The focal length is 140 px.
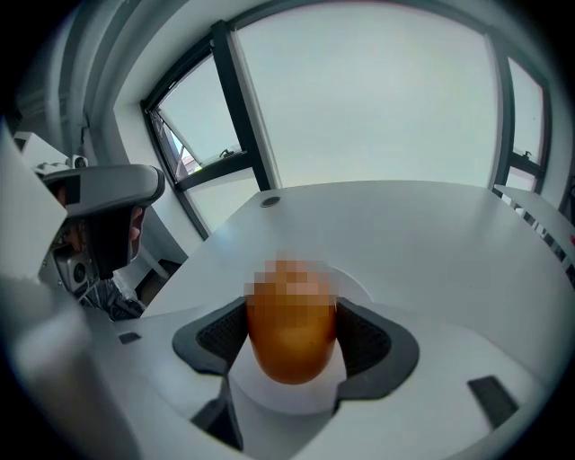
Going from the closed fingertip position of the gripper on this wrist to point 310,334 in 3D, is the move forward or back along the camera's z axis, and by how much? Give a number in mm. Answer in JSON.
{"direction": "back", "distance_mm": 47}

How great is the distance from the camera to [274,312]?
0.210 ft

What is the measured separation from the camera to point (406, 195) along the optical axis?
0.887 ft

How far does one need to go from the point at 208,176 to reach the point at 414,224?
3.743 ft

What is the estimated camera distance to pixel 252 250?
235 millimetres

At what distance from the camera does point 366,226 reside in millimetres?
218

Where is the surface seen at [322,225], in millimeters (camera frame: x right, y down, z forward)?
(61, -7, 251)

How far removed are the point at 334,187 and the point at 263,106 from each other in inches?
25.27

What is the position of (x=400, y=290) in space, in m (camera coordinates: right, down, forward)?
(0.121, 0.069, 0.119)

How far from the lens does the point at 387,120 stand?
0.48 m

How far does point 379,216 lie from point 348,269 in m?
0.14

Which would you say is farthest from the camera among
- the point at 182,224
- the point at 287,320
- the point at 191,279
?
the point at 182,224

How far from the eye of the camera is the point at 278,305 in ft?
0.21

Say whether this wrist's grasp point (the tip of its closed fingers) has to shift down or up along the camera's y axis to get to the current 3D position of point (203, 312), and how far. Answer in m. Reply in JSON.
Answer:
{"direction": "down", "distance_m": 0.059}

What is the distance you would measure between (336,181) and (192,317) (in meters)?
0.84

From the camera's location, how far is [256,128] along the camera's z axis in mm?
625

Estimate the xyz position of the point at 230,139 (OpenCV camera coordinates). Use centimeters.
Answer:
(-45.9, -67.9, 87.6)

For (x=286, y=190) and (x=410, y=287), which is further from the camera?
(x=286, y=190)

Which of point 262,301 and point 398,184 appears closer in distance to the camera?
point 262,301

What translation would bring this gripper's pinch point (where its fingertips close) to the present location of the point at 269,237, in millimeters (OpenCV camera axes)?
(-34, -36, 150)

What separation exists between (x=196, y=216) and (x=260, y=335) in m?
1.47

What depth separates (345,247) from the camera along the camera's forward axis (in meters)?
0.19

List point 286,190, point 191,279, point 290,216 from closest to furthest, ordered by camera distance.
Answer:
point 191,279
point 290,216
point 286,190

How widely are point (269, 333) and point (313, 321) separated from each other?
0.96 inches

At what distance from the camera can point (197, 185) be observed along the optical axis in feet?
3.17

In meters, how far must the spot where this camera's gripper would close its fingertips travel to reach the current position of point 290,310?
0.04

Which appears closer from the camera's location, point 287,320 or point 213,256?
point 287,320
